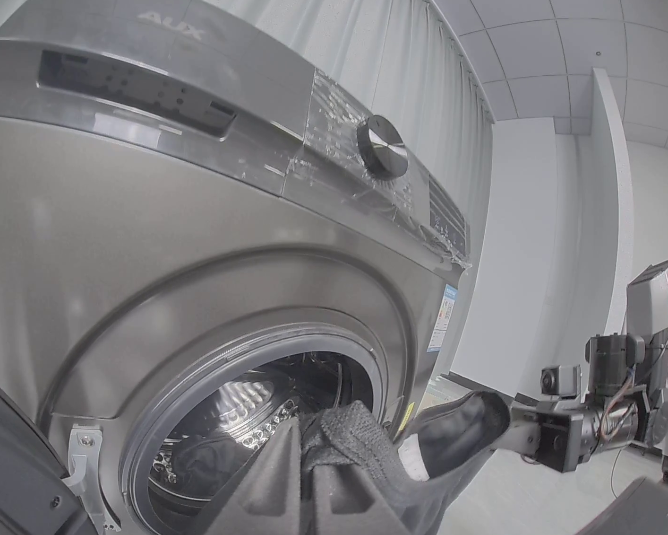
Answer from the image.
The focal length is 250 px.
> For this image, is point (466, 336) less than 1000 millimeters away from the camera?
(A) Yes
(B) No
B
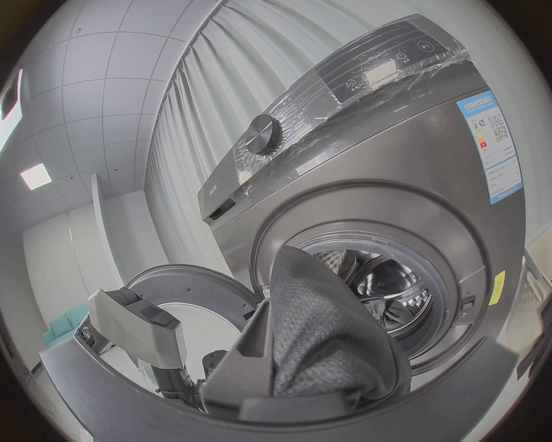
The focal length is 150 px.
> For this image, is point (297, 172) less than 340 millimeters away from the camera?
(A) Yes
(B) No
A
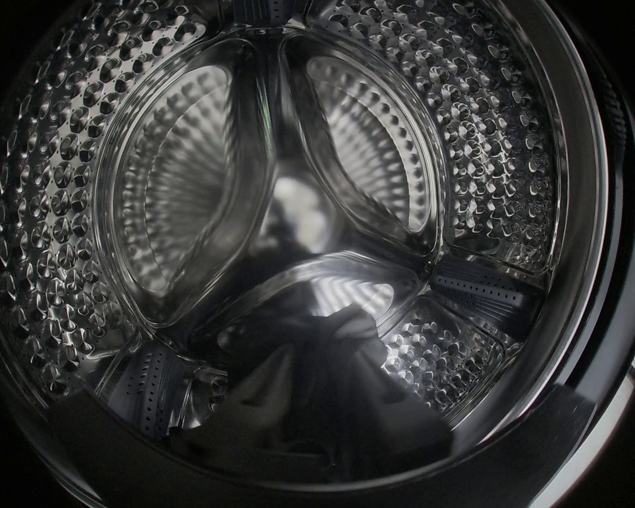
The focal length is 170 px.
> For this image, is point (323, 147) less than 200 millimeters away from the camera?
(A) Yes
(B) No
A
